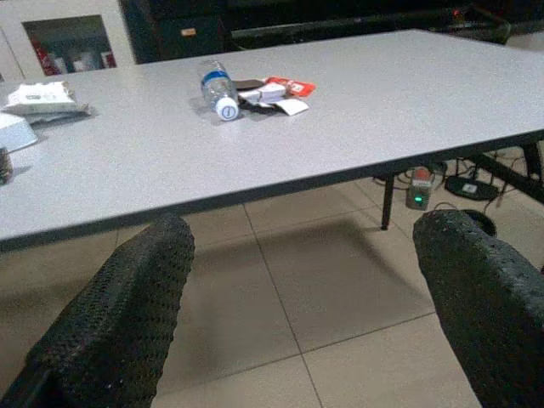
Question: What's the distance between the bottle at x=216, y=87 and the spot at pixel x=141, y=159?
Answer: 17.6 centimeters

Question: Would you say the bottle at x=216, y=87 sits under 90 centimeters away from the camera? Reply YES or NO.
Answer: YES

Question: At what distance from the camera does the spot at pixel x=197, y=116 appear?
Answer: 53.8 centimeters

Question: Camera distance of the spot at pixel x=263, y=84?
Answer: 62.3 centimeters

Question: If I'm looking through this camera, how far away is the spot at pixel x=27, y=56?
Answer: 115.5 centimeters

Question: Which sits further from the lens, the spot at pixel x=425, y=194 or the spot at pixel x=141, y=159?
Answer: The spot at pixel x=425, y=194

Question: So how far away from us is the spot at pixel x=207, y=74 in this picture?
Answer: 54.5 centimeters

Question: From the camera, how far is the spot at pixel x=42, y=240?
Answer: 32.2 centimeters

